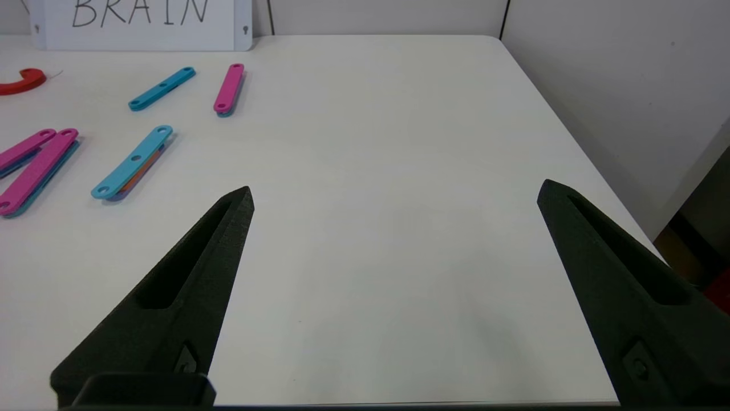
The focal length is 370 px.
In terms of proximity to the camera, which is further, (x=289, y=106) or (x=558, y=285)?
(x=289, y=106)

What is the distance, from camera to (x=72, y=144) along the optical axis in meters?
0.394

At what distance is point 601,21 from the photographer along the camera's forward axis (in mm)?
454

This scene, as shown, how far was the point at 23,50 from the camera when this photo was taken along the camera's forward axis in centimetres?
59.2

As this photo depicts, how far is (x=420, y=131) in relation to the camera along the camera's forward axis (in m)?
0.418

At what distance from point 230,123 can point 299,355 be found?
298mm

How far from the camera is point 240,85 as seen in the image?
0.499 m

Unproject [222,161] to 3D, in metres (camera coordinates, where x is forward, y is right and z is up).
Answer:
(0.377, -0.148, 0.050)

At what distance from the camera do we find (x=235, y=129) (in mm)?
420

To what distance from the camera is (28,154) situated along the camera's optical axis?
1.223ft

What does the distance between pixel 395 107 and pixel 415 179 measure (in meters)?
0.141

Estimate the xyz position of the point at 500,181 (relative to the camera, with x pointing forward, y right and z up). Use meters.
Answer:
(0.354, 0.126, 0.027)

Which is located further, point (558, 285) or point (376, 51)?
point (376, 51)

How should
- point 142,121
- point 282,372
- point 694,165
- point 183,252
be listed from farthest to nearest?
point 142,121
point 694,165
point 282,372
point 183,252

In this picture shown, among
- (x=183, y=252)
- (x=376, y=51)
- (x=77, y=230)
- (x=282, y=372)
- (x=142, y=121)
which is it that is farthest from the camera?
(x=376, y=51)

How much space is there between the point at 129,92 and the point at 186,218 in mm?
283

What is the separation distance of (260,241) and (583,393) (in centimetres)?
24.3

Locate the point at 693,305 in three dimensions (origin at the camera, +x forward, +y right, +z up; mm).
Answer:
(78, 69, -20)

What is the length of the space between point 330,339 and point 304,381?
30 millimetres

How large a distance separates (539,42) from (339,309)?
532 mm

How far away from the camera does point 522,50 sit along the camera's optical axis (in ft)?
1.997

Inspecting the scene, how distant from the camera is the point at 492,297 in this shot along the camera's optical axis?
0.262 metres

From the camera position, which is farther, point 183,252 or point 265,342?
point 265,342
